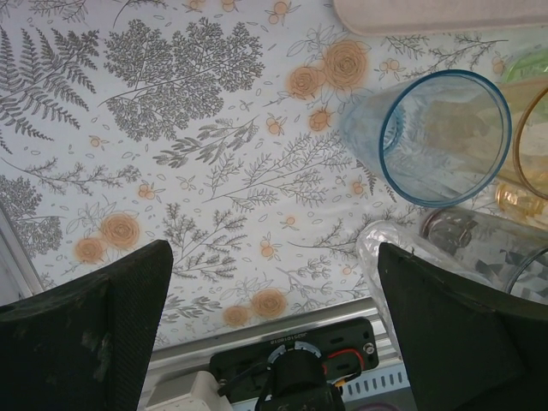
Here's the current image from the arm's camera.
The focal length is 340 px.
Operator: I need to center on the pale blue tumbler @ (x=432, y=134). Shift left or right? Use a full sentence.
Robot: From the hand's current position, the pale blue tumbler @ (x=432, y=134) is to the right.
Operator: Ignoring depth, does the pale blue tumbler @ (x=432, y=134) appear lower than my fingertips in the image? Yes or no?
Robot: No.
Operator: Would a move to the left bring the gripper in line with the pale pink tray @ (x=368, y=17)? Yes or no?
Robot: No.
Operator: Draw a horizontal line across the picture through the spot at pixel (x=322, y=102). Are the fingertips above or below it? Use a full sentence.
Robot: The fingertips appear below the spot at pixel (x=322, y=102) in the picture.
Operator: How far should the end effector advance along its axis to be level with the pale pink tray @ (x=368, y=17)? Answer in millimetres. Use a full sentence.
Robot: Along the gripper's pointing direction, the pale pink tray @ (x=368, y=17) lies ahead of the fingertips by 247 millimetres.
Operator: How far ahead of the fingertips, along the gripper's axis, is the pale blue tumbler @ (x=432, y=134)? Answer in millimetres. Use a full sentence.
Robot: To be level with the pale blue tumbler @ (x=432, y=134), the gripper must still advance 158 millimetres.
